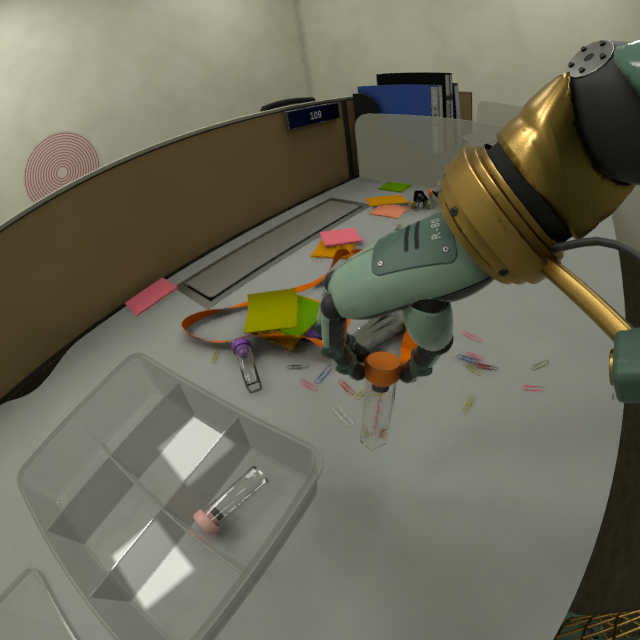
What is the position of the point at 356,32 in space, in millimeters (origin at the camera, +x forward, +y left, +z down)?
(2235, -342, -2692)

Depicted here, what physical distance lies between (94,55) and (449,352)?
2.80 metres

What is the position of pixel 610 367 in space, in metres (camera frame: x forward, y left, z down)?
(0.070, -0.086, 0.014)

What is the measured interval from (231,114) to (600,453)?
10.506 feet

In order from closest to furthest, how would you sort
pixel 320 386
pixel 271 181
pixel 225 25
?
pixel 320 386 → pixel 271 181 → pixel 225 25

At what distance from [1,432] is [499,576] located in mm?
738

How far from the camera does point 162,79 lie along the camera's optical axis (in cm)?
188.6

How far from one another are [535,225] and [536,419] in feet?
1.00

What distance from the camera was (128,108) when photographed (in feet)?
5.94

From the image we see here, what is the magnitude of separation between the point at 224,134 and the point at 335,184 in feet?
1.47

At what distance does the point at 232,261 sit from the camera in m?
0.66

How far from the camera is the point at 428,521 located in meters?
0.25

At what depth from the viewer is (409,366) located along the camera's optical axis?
203 mm

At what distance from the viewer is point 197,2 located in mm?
1690

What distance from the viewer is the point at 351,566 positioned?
0.23m

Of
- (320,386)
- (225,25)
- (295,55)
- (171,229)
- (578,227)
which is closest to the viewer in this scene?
(578,227)

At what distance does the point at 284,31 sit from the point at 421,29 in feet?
4.61

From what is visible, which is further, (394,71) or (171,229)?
(394,71)

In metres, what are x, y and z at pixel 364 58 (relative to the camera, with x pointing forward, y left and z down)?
(2.387, -0.418, -2.458)

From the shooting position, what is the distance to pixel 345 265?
0.541 ft

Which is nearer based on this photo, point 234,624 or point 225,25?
point 234,624

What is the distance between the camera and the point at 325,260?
615 millimetres

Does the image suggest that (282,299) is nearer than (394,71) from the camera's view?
Yes
